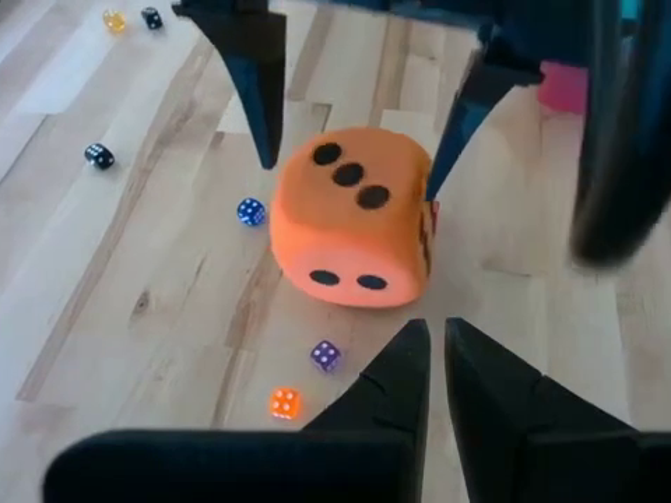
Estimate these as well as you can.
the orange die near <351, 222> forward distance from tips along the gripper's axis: 4.5 inches
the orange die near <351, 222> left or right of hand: left
